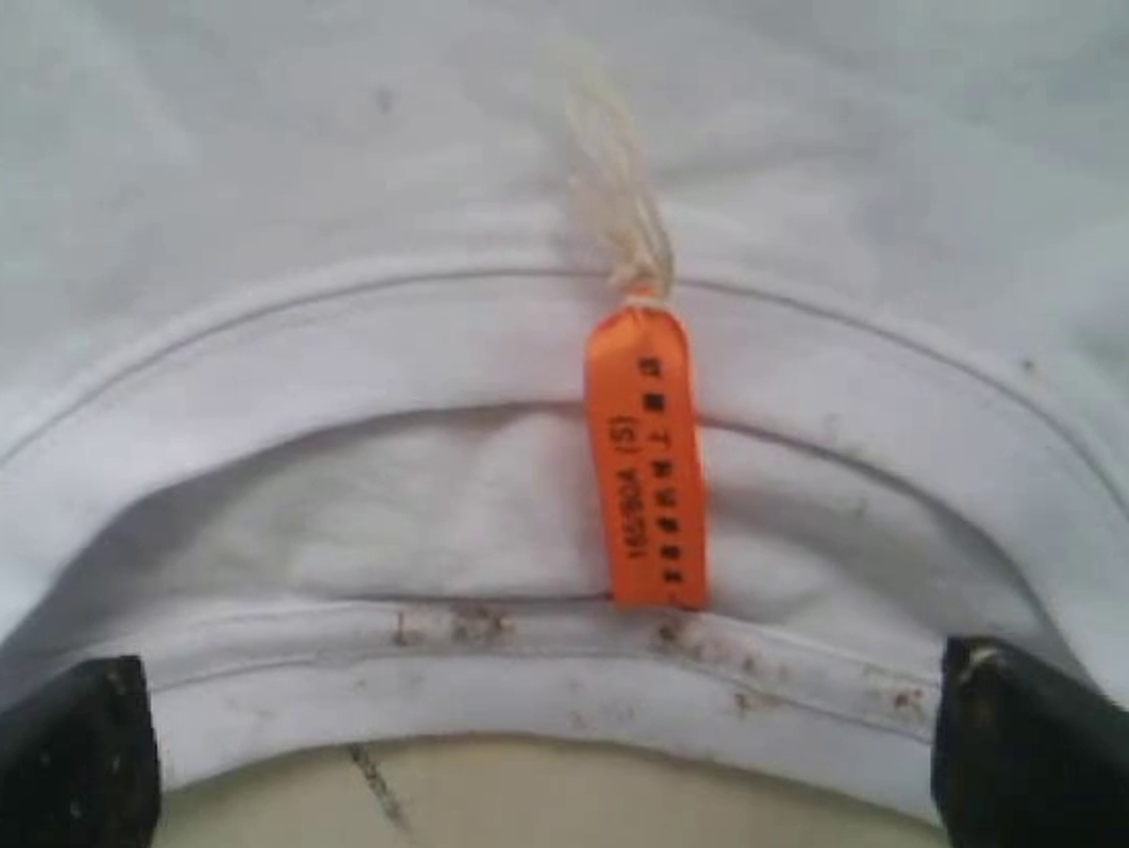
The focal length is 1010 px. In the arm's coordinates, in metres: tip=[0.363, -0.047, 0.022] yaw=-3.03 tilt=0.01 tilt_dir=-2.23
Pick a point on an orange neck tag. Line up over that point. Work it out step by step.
Orange neck tag: at (644, 458)
Where the gripper would land: (539, 586)
Gap right in the image ≈ 0.014 m
Gap up in the image ≈ 0.024 m
Image right, in the arm's axes = (cos(yaw), sin(yaw)) = (cos(-3.03), sin(-3.03)) = (-0.994, -0.111)
Image up, in the arm's axes = (-sin(yaw), cos(yaw)) = (0.111, -0.994)
Move = gap right × image right + gap up × image up = 0.014 × (-0.994, -0.111) + 0.024 × (0.111, -0.994) = (-0.011, -0.025) m
Target = tip + move = (0.363, -0.047) + (-0.011, -0.025) = (0.352, -0.072) m
Length of the move = √((-0.011)² + (-0.025)²) = 0.027 m
Lined up before the move (within 0.02 m)? 0.027 ≥ 0.02, so no
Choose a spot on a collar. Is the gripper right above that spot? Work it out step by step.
Collar: at (493, 642)
Where the gripper would land: (539, 586)
Gap right in the image ≈ -0.007 m
Gap up in the image ≈ -0.010 m
Image right, in the arm's axes = (cos(yaw), sin(yaw)) = (cos(-3.03), sin(-3.03)) = (-0.994, -0.111)
Image up, in the arm's axes = (-sin(yaw), cos(yaw)) = (0.111, -0.994)
Move = gap right × image right + gap up × image up = -0.007 × (-0.994, -0.111) + (-0.010) × (0.111, -0.994) = (0.006, 0.011) m
Target = tip + move = (0.363, -0.047) + (0.006, 0.011) = (0.369, -0.036) m
Length of the move = √(0.006² + 0.011²) = 0.013 m
Lined up (within 0.02 m)? 0.013 < 0.02, so yes
